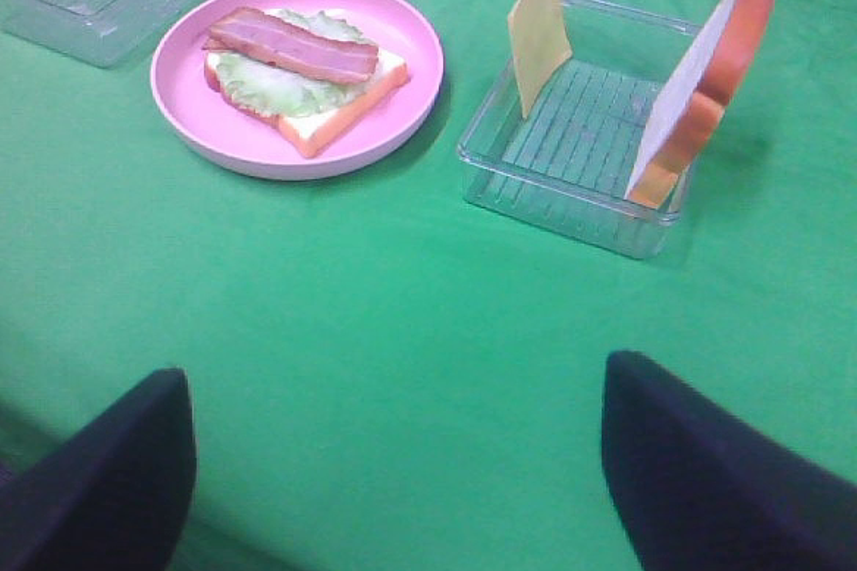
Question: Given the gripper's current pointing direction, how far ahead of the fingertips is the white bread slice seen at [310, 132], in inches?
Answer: Around 14.7 inches to go.

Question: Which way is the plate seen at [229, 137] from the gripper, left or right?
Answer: Going by the photo, left.

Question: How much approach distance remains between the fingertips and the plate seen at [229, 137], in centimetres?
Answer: Something like 39.2 centimetres.

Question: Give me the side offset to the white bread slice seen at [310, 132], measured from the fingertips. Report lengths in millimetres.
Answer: 43 millimetres to the left, approximately.

